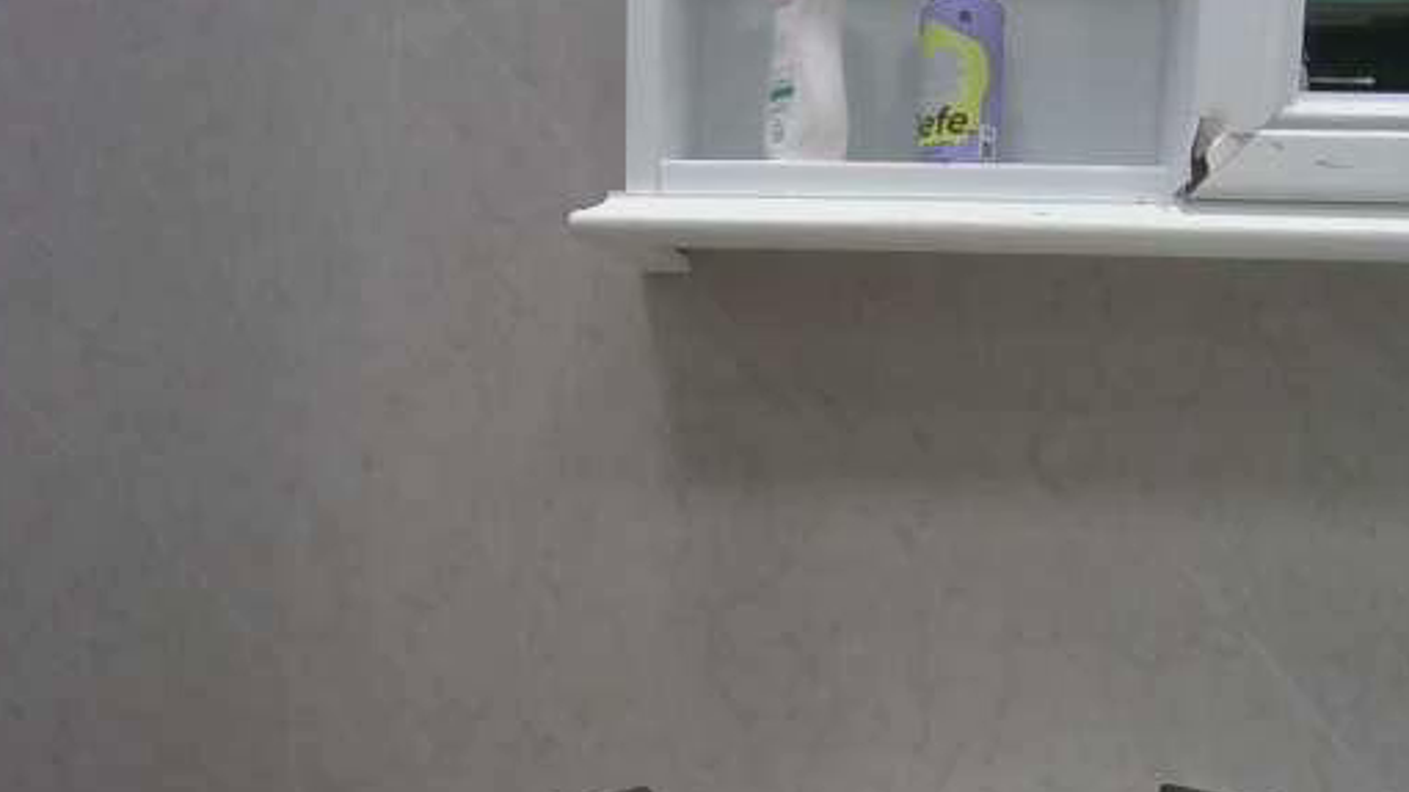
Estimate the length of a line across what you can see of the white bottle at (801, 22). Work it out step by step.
Real size: about 3.6 cm
Opposite edges: (770, 22), (842, 22)
Size in the image = 842 - 770 = 72 px
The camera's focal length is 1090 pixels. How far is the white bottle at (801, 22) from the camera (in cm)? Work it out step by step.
Distance = focal length * real size / size in the image = 1090 * 3.6 / 72 = 54.5 cm
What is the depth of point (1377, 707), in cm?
62.4
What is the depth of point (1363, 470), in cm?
60.9
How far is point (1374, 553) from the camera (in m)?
0.61
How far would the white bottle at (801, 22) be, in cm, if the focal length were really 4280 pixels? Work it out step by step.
Distance = focal length * real size / size in the image = 4280 * 3.6 / 72 = 214.0 cm
